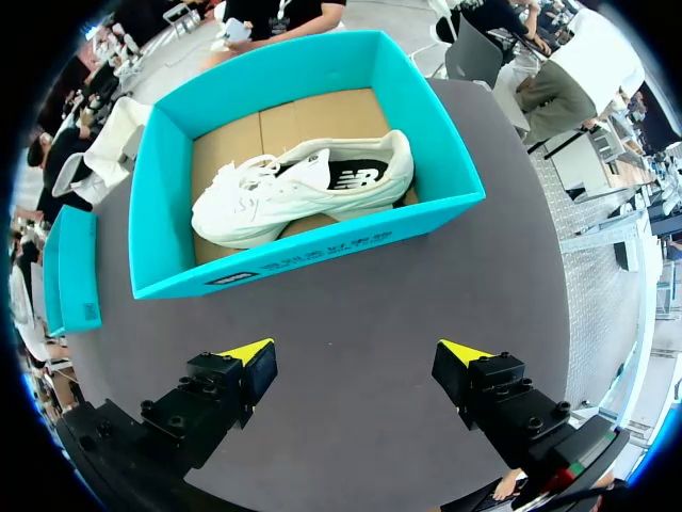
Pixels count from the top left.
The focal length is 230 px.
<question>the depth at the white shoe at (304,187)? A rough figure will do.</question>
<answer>About 8in.</answer>
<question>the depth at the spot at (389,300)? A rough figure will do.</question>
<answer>About 12in.</answer>
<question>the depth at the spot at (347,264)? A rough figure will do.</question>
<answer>About 12in.</answer>
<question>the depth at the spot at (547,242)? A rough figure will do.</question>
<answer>About 13in.</answer>
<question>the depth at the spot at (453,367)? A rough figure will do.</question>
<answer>About 3in.</answer>
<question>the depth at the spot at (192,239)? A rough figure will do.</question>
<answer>About 11in.</answer>
